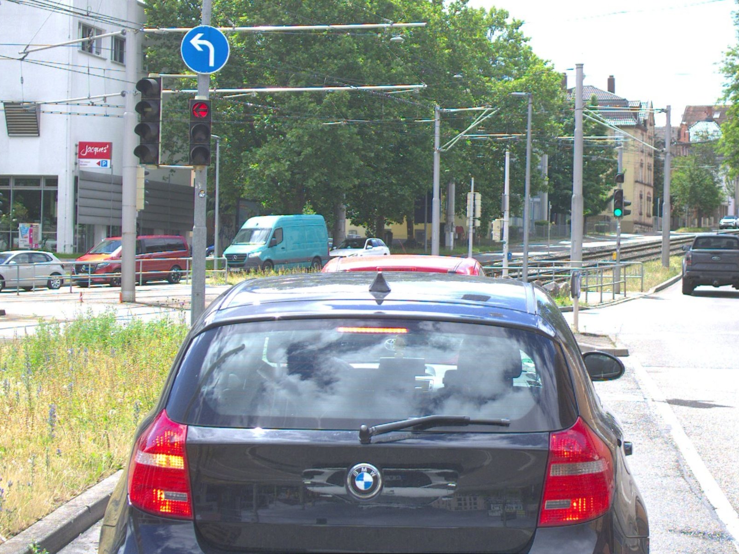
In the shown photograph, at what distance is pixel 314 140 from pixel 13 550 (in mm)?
63584

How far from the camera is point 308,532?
4.41 meters

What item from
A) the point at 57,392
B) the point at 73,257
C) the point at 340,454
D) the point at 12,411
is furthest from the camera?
the point at 73,257

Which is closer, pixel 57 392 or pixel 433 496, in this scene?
pixel 433 496

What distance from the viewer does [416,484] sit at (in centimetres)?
440

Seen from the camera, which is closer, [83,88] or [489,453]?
[489,453]

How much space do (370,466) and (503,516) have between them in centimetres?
39

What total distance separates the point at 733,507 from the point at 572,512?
5364mm

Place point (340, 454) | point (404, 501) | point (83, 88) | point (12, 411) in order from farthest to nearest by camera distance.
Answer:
1. point (83, 88)
2. point (12, 411)
3. point (340, 454)
4. point (404, 501)

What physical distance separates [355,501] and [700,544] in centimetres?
435

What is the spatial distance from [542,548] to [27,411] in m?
8.21

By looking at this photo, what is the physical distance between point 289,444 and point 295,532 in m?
0.25

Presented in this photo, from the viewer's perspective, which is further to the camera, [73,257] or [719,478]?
[73,257]

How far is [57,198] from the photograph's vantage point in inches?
2733

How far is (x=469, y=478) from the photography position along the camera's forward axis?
14.4ft

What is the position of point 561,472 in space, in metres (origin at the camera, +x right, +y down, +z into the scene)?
(0.54, 0.54, 4.41)

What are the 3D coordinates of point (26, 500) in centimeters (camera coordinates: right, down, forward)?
(-175, 113, 809)

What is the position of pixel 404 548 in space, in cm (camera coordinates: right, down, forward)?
(10, 74, 435)

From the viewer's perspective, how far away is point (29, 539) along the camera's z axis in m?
7.68

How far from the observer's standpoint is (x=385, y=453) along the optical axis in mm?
4442

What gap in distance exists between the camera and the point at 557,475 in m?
4.45

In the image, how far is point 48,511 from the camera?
8197 millimetres

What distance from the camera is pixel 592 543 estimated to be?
4.43 metres
